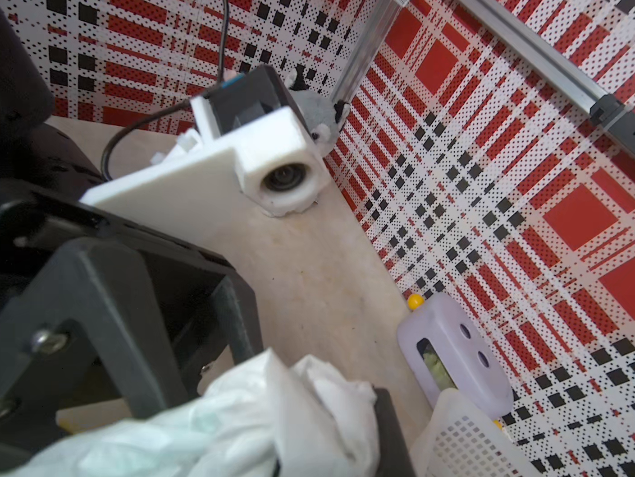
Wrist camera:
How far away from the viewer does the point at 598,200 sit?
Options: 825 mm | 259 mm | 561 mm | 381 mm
381 mm
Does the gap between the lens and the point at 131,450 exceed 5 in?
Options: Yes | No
No
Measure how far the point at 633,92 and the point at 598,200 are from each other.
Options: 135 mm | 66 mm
135 mm
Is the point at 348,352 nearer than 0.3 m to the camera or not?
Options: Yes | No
No
